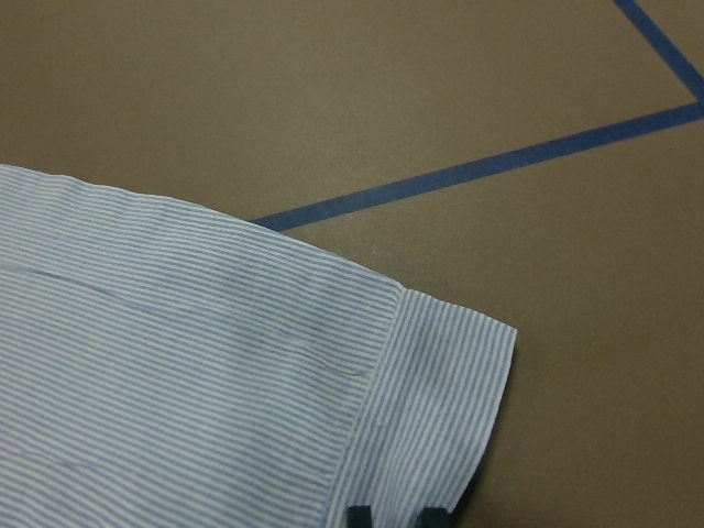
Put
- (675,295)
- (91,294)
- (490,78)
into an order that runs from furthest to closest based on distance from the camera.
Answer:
1. (490,78)
2. (91,294)
3. (675,295)

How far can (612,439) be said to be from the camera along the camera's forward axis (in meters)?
0.17

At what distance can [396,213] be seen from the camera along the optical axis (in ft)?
0.72

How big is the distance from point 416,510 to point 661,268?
0.13m

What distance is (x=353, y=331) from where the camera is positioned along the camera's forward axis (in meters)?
0.19

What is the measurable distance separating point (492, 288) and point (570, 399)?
48mm

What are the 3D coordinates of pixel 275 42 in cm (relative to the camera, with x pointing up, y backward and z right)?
(12.6, -29.0, -4.4)

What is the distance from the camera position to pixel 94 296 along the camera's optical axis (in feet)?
0.72

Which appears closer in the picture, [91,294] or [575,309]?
[575,309]

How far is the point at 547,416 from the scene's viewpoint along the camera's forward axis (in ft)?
0.56

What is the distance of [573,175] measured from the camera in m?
0.22

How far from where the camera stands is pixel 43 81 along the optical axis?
300mm

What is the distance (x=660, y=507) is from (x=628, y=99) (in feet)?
0.57

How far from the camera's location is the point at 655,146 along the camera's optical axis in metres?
0.22

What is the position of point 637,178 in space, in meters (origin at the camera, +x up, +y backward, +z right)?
(0.035, -0.214, 0.120)

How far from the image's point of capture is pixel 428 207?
220 mm

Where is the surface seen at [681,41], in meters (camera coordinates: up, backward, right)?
(0.110, -0.252, 0.163)

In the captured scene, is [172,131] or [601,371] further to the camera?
[172,131]

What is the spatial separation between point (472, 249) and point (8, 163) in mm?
244

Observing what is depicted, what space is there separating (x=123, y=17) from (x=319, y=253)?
23.0 cm

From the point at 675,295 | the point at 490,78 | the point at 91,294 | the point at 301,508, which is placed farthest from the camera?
the point at 490,78

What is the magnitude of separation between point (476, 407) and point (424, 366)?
0.02 metres

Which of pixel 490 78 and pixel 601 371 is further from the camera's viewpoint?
pixel 490 78
